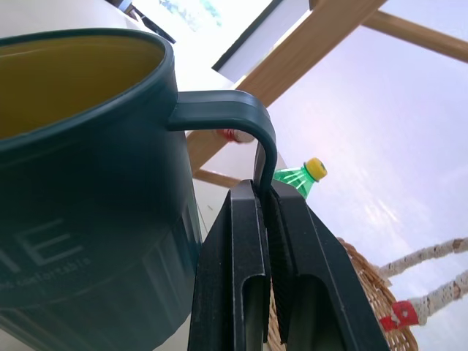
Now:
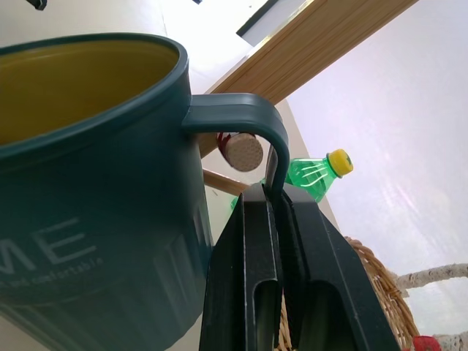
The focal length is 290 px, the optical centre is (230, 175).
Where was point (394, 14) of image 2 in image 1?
[333, 48]
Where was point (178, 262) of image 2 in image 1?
on the gripper
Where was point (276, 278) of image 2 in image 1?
on the gripper
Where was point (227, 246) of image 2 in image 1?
on the gripper
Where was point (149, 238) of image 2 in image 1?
on the gripper
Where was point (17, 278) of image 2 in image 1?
on the gripper
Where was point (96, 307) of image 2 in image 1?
on the gripper
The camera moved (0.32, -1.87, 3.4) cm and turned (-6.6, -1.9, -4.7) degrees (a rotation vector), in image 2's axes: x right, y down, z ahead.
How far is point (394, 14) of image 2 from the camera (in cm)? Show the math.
Match in image 1: (333, 48)
Lens distortion: small
Corrected for the turn = (333, 48) rotated by (6.6, 1.9, 4.7) degrees = (363, 14)
Parallax in x = 363 - 394 = -31 px
Pixels from centre = 363 - 230 = 133 px
Depth = (focal length * move right - pixels from centre * move ahead) / parallax = (290 * 0.32 - 133 * 3.4) / (-31) = (92.8 - 452.2) / (-31) = -359.4 / (-31) = 11.6 cm
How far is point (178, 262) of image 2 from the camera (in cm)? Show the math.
Match in image 1: it moves with the camera, so can't triangulate
Depth by eye: about 9.2 cm
